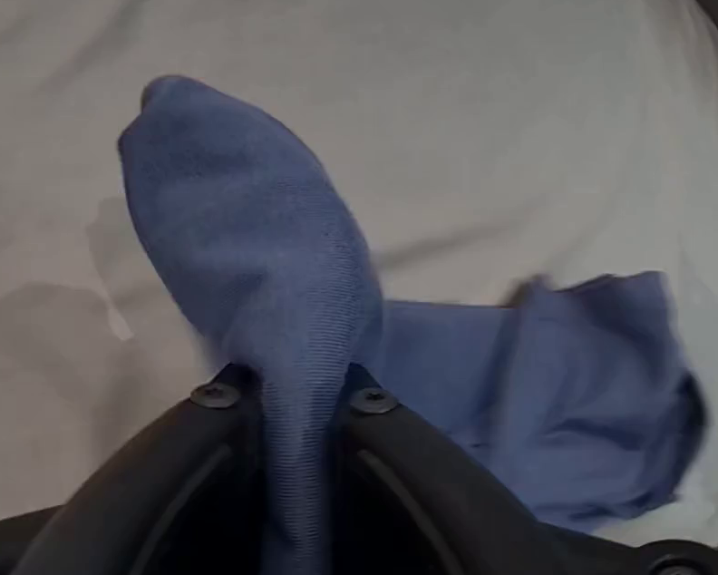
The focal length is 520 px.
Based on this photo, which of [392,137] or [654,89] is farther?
[654,89]

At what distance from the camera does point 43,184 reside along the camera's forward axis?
224mm

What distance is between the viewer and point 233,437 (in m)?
0.089

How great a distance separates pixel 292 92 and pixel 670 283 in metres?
0.376

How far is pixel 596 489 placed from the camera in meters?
0.280

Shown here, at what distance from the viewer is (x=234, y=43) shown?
0.304m

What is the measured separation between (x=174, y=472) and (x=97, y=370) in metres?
0.164

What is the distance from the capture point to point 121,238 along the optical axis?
23.6cm

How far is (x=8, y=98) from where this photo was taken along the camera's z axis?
0.734 ft

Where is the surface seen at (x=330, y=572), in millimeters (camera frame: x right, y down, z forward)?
(-4, 58, 96)

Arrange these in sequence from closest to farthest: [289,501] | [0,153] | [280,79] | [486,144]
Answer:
[289,501], [0,153], [280,79], [486,144]

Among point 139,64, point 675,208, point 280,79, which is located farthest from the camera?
point 675,208

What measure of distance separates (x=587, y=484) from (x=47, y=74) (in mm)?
390

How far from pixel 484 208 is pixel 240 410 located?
0.290m

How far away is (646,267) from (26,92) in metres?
0.488

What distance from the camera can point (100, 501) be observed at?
0.220ft

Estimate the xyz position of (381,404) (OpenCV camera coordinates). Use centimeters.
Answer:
(0.4, 2.3, 10.0)

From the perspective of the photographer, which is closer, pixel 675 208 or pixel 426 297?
pixel 426 297

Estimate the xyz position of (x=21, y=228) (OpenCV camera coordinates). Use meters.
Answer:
(-0.162, -0.020, 0.213)

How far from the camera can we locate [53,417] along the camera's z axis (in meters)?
0.200

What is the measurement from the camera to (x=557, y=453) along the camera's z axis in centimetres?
28.0

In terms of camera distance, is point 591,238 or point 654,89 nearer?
point 591,238

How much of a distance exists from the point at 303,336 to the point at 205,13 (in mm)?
288
